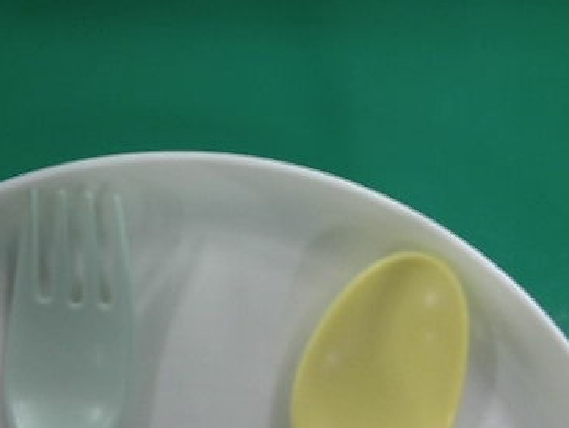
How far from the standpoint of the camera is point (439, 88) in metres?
0.155

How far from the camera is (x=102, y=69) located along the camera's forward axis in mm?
150

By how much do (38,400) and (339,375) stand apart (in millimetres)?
60

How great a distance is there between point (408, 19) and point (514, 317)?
2.55 inches

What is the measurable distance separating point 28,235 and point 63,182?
0.013 m

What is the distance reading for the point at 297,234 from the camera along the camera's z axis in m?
0.145

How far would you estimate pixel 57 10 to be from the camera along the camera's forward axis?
0.148 meters

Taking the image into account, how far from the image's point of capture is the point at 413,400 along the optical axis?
148 mm

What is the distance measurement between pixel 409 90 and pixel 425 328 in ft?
0.164

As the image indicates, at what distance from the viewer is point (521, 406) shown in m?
0.150

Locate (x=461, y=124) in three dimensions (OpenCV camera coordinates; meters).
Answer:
(0.038, -0.019, 0.156)

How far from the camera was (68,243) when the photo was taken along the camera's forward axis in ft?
0.469

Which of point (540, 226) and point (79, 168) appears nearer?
point (79, 168)

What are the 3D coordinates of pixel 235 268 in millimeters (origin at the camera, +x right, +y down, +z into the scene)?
(-10, 11, 148)

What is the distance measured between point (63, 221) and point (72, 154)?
17 mm

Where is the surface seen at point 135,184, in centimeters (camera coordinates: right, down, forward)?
(-2.8, -0.6, 13.8)

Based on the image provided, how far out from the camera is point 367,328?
14.8 cm

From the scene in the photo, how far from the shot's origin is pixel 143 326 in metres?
0.148

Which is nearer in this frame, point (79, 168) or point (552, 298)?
point (79, 168)

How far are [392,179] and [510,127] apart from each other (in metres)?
0.028

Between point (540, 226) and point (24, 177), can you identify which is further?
point (540, 226)
